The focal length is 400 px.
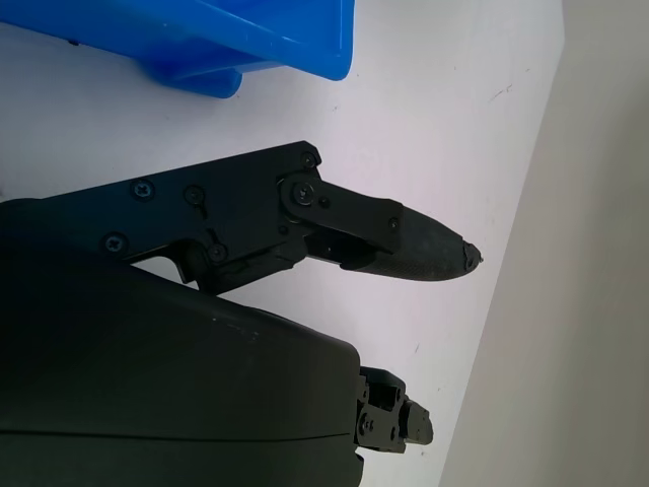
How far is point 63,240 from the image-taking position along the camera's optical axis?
61 mm

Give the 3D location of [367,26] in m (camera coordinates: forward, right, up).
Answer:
(0.279, 0.024, 0.153)

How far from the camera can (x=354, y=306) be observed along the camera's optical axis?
29.8 cm

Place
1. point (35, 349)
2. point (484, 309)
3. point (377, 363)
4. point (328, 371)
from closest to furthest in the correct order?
point (35, 349)
point (328, 371)
point (377, 363)
point (484, 309)

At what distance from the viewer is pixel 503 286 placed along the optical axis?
2.058 feet

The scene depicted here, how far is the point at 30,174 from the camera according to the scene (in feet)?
0.431

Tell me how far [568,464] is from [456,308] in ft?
1.204

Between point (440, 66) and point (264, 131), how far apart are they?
0.790 ft

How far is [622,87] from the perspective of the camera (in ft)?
2.493

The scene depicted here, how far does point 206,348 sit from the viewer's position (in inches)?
2.57

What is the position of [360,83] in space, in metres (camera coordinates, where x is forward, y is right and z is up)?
(0.278, 0.019, 0.112)

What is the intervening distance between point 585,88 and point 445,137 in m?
0.565

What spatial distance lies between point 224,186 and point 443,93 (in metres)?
0.361

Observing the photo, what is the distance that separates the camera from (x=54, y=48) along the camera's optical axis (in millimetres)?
134

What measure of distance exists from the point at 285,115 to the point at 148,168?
3.45 inches

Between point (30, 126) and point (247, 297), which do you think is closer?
point (30, 126)

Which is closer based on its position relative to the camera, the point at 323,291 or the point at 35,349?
the point at 35,349

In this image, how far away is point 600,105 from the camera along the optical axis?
759 mm

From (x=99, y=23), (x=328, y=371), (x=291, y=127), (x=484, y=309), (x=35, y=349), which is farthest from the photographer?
(x=484, y=309)

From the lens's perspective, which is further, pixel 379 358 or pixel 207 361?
pixel 379 358

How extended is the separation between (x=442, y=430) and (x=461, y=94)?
38.4cm

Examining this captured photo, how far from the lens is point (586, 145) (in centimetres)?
74.5

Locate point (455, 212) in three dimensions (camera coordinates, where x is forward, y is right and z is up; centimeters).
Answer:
(44.1, 13.6, 3.5)
